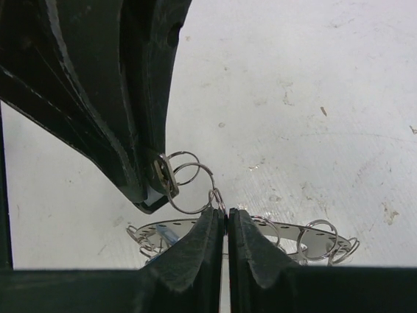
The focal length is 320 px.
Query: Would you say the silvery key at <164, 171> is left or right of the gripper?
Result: Left.
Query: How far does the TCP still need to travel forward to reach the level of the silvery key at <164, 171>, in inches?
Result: 0.3 in.
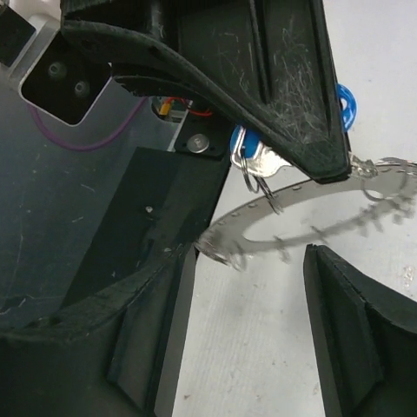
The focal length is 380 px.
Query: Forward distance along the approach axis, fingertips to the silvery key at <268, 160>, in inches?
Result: 0.8 in.
